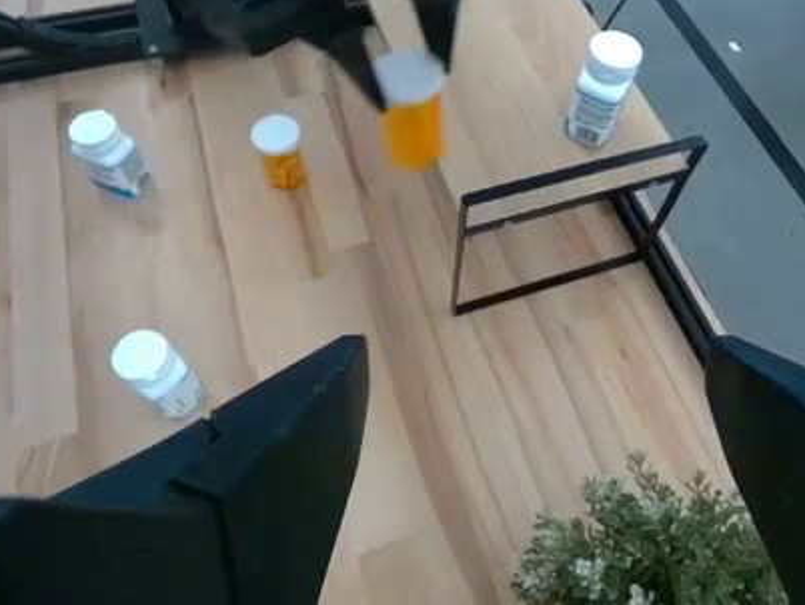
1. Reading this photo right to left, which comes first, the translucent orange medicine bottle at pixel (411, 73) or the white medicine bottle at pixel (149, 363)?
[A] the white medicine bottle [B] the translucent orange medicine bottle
[B]
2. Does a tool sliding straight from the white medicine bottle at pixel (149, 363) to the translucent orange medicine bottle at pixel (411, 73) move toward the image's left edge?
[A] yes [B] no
[B]
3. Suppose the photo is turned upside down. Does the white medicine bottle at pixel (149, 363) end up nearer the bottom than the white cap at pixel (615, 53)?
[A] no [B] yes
[A]
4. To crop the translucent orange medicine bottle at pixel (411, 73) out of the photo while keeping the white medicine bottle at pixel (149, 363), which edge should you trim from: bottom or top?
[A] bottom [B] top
[B]
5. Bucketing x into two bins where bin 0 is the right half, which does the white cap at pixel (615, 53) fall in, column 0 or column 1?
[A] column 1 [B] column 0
[B]
